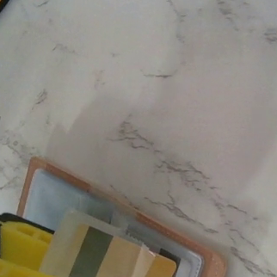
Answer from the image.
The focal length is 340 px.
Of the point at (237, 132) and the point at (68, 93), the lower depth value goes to the point at (237, 132).
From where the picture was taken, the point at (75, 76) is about 9.4 in away.
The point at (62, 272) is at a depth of 6.4 in.
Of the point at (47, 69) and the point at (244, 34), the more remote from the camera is the point at (47, 69).
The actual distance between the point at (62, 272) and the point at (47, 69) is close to 6.0 in.
